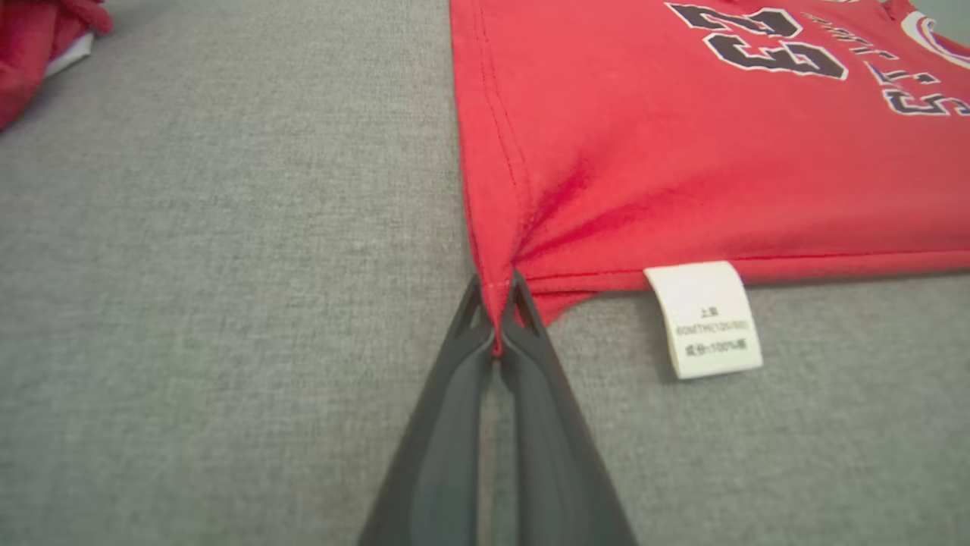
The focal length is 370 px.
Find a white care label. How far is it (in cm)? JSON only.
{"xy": [705, 318], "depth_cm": 9.8}
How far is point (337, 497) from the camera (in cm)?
7.9
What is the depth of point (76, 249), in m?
0.101
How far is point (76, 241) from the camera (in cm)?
10.3
